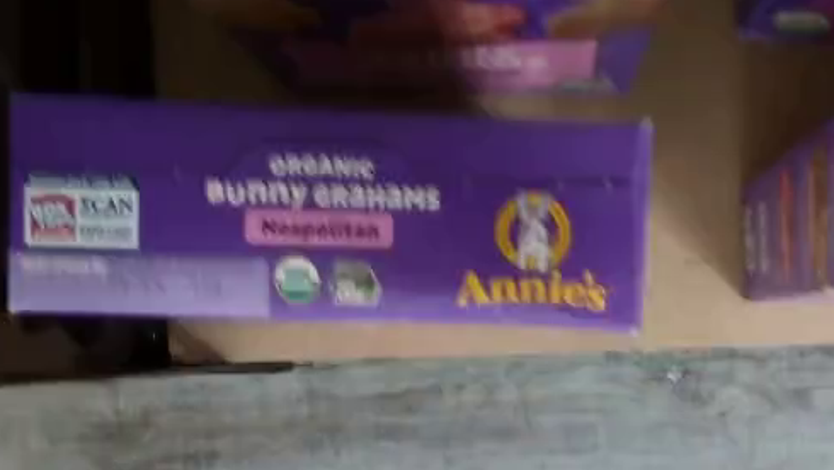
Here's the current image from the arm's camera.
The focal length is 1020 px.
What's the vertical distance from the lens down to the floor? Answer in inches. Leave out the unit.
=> 19.3
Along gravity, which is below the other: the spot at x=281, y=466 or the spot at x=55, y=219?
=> spot at x=281, y=466
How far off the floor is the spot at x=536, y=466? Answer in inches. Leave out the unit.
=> 0.0
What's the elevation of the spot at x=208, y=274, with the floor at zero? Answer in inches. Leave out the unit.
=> 11.0
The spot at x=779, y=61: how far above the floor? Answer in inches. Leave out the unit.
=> 3.0
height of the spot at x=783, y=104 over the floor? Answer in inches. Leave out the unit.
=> 3.0
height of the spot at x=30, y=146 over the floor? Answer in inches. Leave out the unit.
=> 11.0
